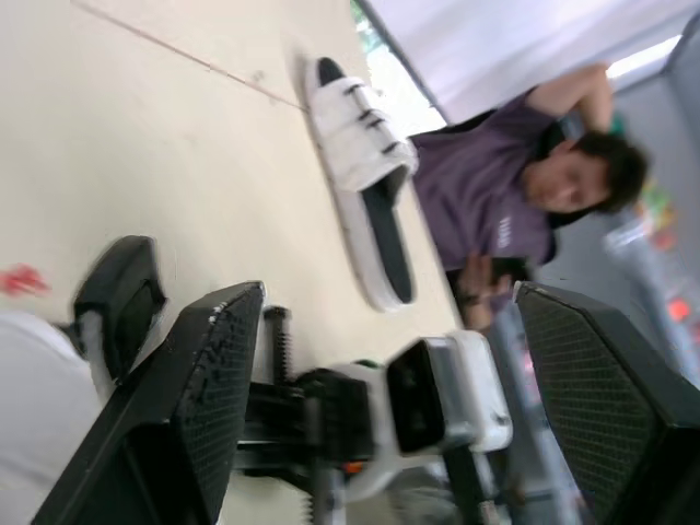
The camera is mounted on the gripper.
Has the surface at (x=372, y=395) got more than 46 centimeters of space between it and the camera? no
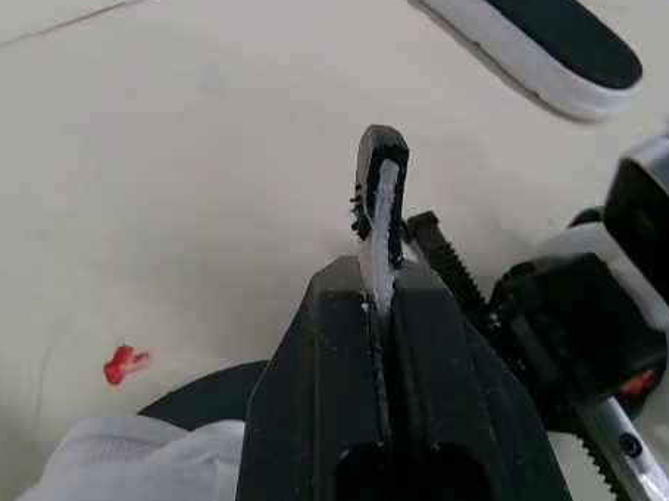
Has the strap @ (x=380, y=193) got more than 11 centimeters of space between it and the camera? no
